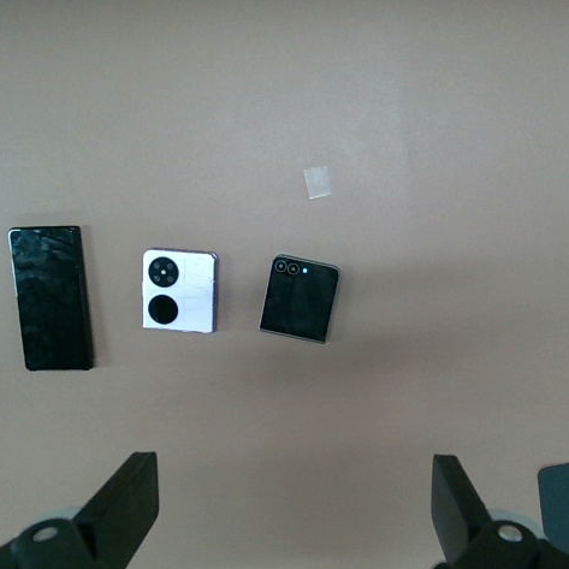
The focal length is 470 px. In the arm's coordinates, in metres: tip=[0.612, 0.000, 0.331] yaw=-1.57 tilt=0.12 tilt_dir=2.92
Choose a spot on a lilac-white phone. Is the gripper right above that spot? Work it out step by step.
Lilac-white phone: at (179, 292)
Going straight down, the gripper lands at: (324, 285)
Offset right in the image ~ -0.151 m
Offset up in the image ~ -0.005 m
Image right, in the arm's axes = (cos(yaw), sin(yaw)) = (cos(-1.57), sin(-1.57)) = (0.001, -1.000)
Image up, in the arm's axes = (-sin(yaw), cos(yaw)) = (1.000, 0.001)
Move = offset right * image right + offset up * image up = -0.151 * (0.001, -1.000) + (-0.005) * (1.000, 0.001) = (-0.005, 0.151) m
Goal = tip + move = (0.612, 0.000) + (-0.005, 0.151) = (0.607, 0.151) m
Length of the move = sqrt((-0.005)**2 + 0.151**2) = 0.151 m
Lined up (within 0.02 m)? 0.151 >= 0.02, so no
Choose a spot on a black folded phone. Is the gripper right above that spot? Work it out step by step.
Black folded phone: at (300, 300)
Going straight down, the gripper lands at: (324, 285)
Offset right in the image ~ -0.026 m
Offset up in the image ~ -0.015 m
Image right, in the arm's axes = (cos(yaw), sin(yaw)) = (cos(-1.57), sin(-1.57)) = (0.001, -1.000)
Image up, in the arm's axes = (-sin(yaw), cos(yaw)) = (1.000, 0.001)
Move = offset right * image right + offset up * image up = -0.026 * (0.001, -1.000) + (-0.015) * (1.000, 0.001) = (-0.015, 0.026) m
Goal = tip + move = (0.612, 0.000) + (-0.015, 0.026) = (0.597, 0.026) m
Length of the move = sqrt((-0.015)**2 + 0.026**2) = 0.030 m
Lined up (within 0.02 m)? 0.030 >= 0.02, so no
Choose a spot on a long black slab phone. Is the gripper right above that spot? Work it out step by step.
Long black slab phone: at (52, 300)
Going straight down, the gripper lands at: (324, 285)
Offset right in the image ~ -0.291 m
Offset up in the image ~ -0.011 m
Image right, in the arm's axes = (cos(yaw), sin(yaw)) = (cos(-1.57), sin(-1.57)) = (0.001, -1.000)
Image up, in the arm's axes = (-sin(yaw), cos(yaw)) = (1.000, 0.001)
Move = offset right * image right + offset up * image up = -0.291 * (0.001, -1.000) + (-0.011) * (1.000, 0.001) = (-0.011, 0.291) m
Goal = tip + move = (0.612, 0.000) + (-0.011, 0.291) = (0.601, 0.291) m
Length of the move = sqrt((-0.011)**2 + 0.291**2) = 0.291 m
Lined up (within 0.02 m)? 0.291 >= 0.02, so no
